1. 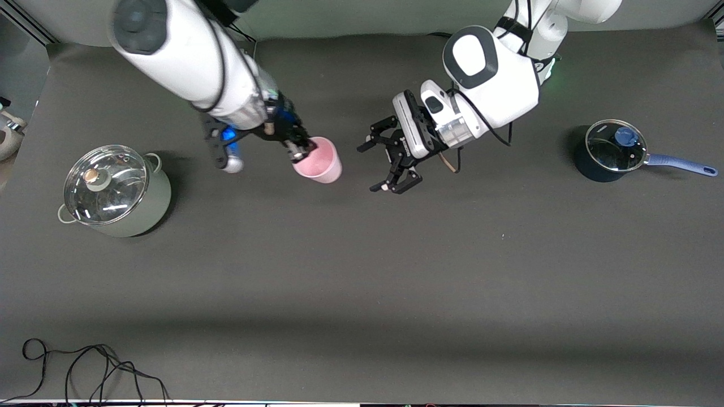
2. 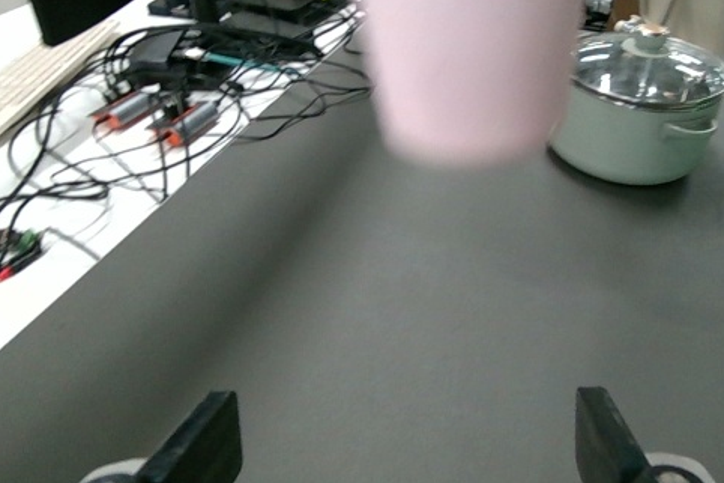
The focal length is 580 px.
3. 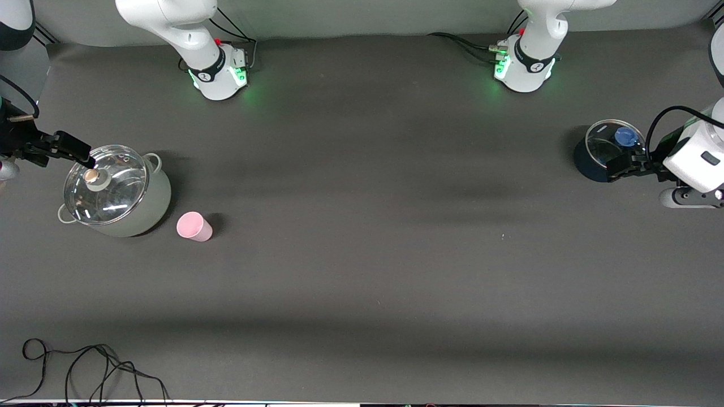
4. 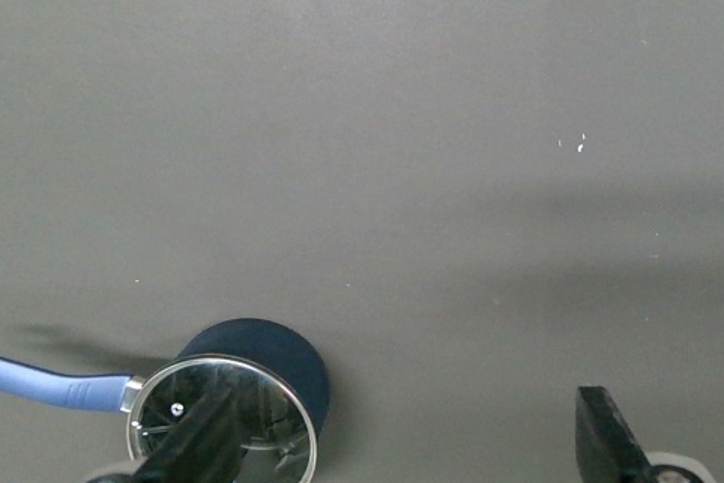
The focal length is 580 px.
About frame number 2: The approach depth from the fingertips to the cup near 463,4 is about 2.6 cm.
